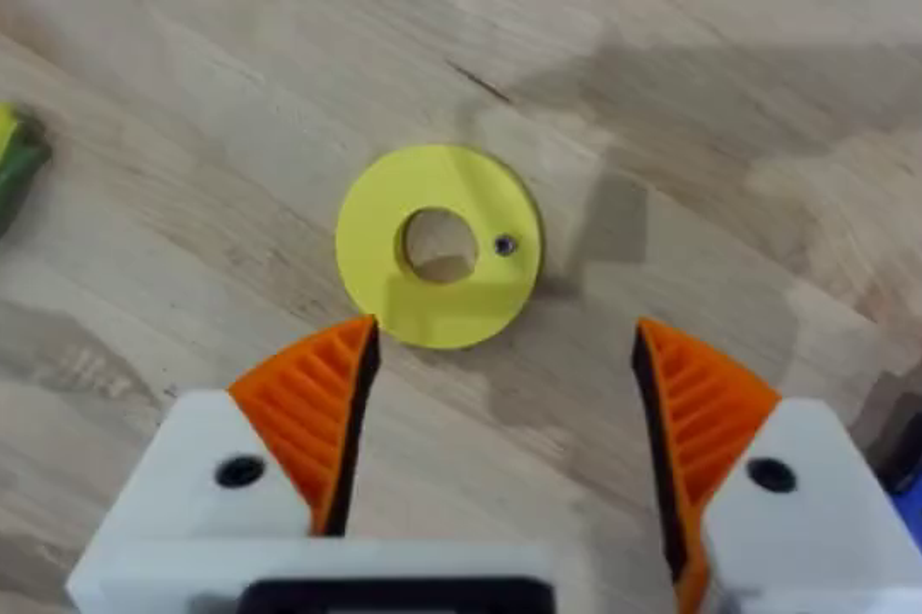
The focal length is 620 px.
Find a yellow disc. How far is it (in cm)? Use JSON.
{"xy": [444, 316], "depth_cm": 27.4}
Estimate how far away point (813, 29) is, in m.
0.242
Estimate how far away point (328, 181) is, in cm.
28.0
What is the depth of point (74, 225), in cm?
30.1
